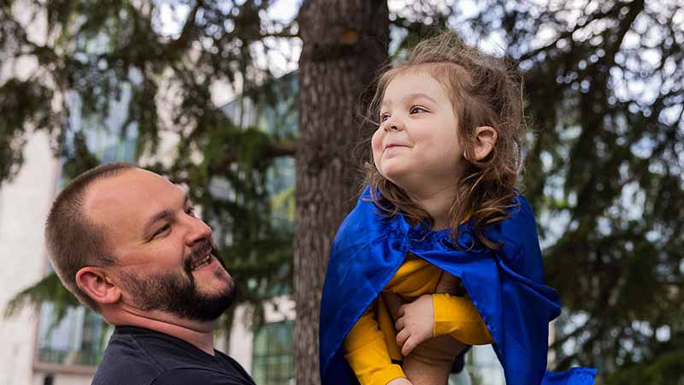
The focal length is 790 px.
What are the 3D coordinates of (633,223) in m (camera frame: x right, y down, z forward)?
(1.99, 0.21, 5.43)

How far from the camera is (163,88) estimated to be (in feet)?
19.9

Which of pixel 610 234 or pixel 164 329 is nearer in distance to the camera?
pixel 164 329

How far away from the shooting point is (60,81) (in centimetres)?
568

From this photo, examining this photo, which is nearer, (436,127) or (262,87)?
(436,127)

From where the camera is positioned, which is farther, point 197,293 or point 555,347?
point 555,347

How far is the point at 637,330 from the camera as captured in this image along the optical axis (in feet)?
17.4

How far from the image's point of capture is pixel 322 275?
3.59 meters

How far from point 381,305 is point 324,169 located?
5.00 ft

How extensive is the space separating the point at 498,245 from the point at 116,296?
3.79 feet

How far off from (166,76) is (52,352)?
21.9 meters

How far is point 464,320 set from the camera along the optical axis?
2117mm

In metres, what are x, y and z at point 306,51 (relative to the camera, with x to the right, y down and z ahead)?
(-0.17, -0.68, 3.83)

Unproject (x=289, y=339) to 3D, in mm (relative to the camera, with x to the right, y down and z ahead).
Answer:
(-859, 2397, 12984)

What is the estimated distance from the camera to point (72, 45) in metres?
6.03

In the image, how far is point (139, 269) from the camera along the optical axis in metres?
2.39

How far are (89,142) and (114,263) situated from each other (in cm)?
442

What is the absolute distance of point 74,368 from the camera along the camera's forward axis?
25719mm

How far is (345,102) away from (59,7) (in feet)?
9.39

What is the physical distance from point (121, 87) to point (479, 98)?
4403 millimetres

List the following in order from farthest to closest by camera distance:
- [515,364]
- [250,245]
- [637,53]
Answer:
1. [250,245]
2. [637,53]
3. [515,364]

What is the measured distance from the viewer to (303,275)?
364 cm

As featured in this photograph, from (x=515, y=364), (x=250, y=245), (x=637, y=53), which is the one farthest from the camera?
(x=250, y=245)
